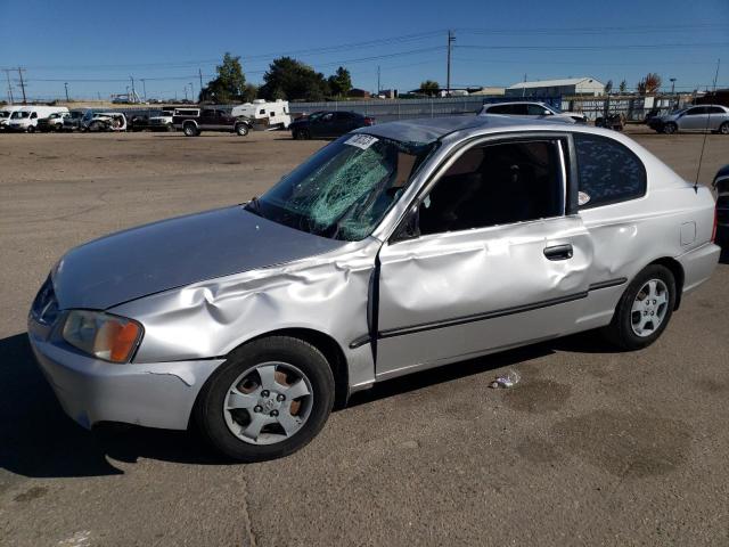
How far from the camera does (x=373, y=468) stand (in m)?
2.93

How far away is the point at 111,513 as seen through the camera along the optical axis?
261 cm

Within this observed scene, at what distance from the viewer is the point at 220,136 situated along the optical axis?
39.6 metres

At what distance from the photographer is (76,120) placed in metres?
47.0

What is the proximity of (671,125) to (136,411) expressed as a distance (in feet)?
121

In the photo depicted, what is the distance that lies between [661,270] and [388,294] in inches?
88.4

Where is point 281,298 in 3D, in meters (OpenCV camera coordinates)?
(-0.39, 0.12, 2.81)

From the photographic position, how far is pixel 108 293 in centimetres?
278

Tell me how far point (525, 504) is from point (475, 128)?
211 centimetres

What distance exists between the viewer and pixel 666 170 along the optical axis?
422 cm

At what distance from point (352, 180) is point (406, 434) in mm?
1497

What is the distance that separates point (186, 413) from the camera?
2.71m

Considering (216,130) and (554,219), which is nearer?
(554,219)

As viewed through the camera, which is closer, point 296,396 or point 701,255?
point 296,396

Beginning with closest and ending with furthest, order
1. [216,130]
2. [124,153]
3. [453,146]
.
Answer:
[453,146] → [124,153] → [216,130]

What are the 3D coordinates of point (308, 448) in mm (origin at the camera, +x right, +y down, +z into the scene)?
(-293, 909, 3102)

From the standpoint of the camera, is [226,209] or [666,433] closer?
[666,433]

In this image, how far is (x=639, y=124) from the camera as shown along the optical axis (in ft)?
151

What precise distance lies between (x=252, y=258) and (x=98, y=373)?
2.84ft

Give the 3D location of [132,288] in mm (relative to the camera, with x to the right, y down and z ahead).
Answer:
(-1080, 72, 2779)

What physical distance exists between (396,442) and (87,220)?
754cm

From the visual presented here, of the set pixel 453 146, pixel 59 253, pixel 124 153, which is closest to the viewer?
pixel 453 146

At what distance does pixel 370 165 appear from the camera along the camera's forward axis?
3.60 m
